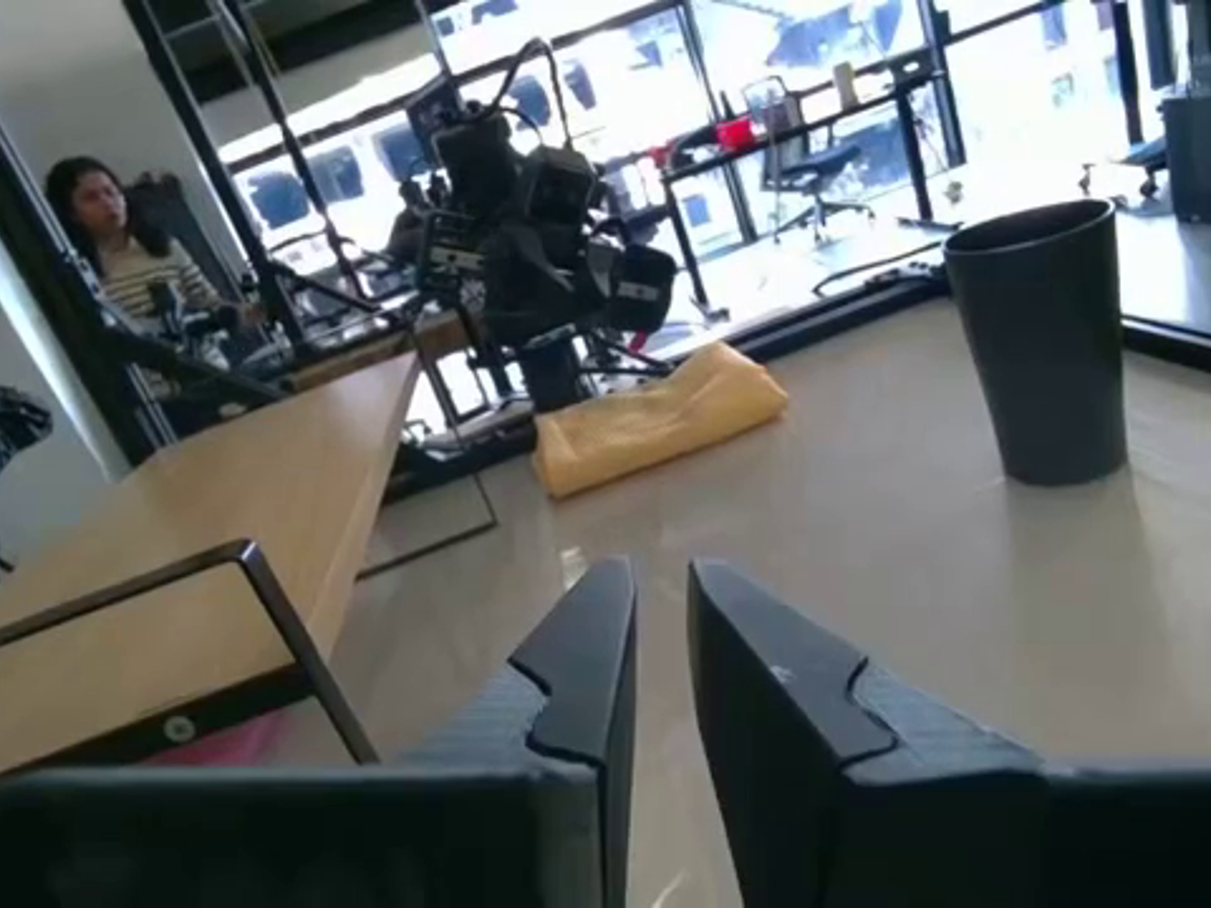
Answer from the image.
> If I push the black cup from its left side, will it move toward the centre or away from the centre of the photo? Answer in JSON.
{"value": "away from the centre"}
> If this photo were printed on thin paper and viewed from the printed side, on which side would the black cup be: left or right? Answer in JSON.
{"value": "right"}
